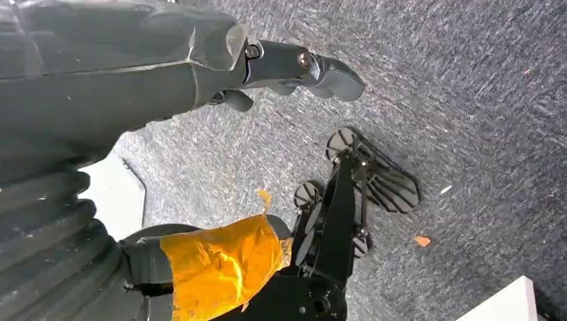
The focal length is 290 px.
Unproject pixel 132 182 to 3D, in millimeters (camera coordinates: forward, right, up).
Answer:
(1352, -742, -99)

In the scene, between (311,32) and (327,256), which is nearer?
(327,256)

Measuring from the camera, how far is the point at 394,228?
2.170 ft

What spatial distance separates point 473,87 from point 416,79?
9.9 centimetres

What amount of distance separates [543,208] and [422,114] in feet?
0.849

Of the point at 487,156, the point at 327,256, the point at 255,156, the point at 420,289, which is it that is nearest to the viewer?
the point at 327,256

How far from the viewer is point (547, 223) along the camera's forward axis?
0.489 m

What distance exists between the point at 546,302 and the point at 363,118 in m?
0.484

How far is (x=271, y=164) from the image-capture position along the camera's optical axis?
83.6 cm

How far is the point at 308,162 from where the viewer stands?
0.759m

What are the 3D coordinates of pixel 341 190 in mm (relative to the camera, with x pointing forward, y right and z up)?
(494, 91, -50)

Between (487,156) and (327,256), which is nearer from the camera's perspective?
(327,256)

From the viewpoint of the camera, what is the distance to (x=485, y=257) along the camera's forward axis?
1.839 ft

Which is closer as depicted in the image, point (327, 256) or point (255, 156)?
point (327, 256)

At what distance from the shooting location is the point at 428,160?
1.904 ft

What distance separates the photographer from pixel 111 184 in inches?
55.86

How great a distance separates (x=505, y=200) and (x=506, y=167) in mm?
64

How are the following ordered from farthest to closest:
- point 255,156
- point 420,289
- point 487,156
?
point 255,156, point 420,289, point 487,156

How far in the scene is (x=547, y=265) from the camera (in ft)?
1.655

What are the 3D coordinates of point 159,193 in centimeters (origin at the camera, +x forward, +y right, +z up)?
(126.5, -57.1, -14.0)

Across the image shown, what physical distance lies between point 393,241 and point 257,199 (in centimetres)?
42.7

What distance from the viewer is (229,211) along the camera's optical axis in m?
1.004

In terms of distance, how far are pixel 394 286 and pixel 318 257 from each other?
433 millimetres
